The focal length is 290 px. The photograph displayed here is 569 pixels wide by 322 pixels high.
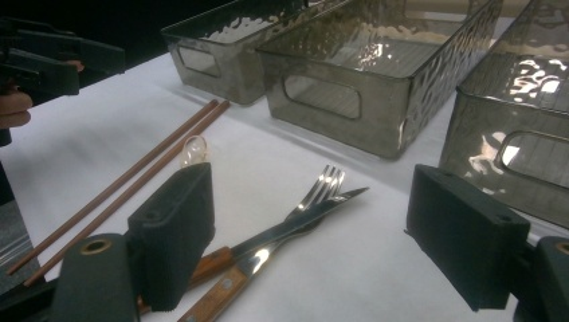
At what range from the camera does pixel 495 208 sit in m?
0.063

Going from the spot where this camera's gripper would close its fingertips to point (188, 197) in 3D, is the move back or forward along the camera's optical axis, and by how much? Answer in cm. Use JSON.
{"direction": "back", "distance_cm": 3.2}

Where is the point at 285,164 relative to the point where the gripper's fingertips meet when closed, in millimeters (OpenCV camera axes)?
(-8, -4, 153)

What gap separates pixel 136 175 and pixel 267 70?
16.5 cm

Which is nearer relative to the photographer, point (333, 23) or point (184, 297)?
point (184, 297)

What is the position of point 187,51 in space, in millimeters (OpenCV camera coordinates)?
(-122, -138, 366)

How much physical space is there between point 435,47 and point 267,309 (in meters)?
0.396

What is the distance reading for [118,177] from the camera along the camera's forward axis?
0.281 m

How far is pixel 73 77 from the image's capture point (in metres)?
0.213

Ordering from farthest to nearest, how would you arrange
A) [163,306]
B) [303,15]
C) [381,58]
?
[381,58]
[303,15]
[163,306]

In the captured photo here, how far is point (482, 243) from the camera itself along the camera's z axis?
0.061 metres

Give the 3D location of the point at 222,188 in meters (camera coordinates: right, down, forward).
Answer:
(-0.054, 0.024, 0.254)

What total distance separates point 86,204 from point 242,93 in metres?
0.192

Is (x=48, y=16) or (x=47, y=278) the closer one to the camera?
(x=47, y=278)

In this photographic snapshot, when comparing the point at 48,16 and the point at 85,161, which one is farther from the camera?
the point at 48,16

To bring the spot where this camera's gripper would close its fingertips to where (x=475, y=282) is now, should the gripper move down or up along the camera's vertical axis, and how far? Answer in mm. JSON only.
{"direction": "down", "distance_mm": 20}

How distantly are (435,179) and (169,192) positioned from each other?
0.072m

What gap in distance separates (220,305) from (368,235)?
104 mm

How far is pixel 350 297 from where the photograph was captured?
17.0 cm

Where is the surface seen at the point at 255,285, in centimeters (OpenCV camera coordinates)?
(-1.8, 7.8, 18.4)

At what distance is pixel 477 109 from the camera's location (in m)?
0.173

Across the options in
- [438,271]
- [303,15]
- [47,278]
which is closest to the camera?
[438,271]

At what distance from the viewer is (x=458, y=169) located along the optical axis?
0.674 feet

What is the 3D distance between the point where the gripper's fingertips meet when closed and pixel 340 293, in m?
0.097

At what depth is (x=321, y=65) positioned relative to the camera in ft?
0.769

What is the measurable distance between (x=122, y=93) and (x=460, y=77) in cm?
44.6

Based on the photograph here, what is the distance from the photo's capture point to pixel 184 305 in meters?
0.179
